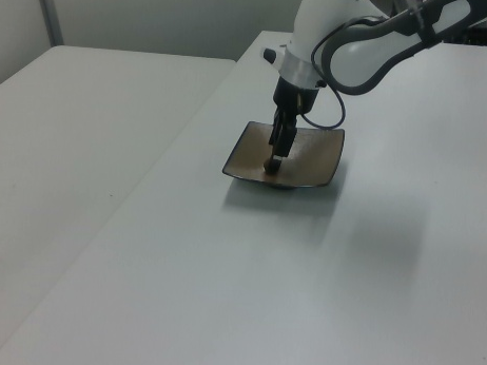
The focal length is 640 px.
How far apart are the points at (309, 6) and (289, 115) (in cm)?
19.4
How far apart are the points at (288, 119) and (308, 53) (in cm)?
13.1
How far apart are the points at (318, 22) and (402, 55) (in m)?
0.162
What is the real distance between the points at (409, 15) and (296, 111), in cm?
28.1
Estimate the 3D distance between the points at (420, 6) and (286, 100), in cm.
29.4
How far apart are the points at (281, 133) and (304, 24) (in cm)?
18.9
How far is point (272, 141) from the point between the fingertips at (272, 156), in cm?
4.0
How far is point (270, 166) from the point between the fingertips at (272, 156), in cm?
5.2
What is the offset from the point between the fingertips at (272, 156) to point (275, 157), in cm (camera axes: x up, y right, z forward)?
-0.6, 0.1, -5.9
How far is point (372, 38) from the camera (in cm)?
94.1
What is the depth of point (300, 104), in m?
1.131
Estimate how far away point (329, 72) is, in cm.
98.5
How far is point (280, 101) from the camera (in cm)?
113.9
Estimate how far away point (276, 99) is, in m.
1.146
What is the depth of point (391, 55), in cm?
94.2
